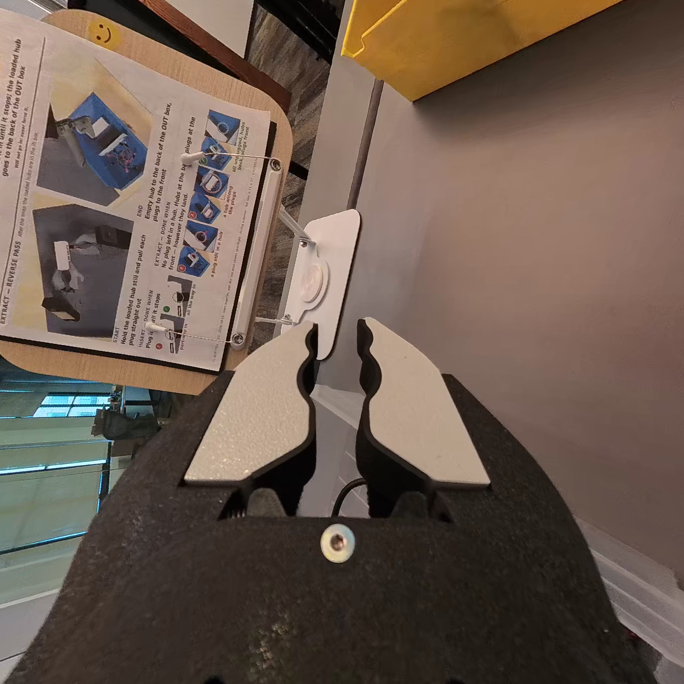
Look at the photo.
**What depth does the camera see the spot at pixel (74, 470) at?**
407.4 centimeters

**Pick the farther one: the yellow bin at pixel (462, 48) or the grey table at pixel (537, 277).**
the yellow bin

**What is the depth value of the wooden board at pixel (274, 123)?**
31.2 centimeters

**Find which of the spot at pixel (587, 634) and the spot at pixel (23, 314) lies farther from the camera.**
the spot at pixel (23, 314)

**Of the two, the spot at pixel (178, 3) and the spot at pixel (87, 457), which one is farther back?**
the spot at pixel (87, 457)

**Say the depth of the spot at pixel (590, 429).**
18.8 centimeters

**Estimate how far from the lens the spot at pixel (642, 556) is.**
16.2 centimeters

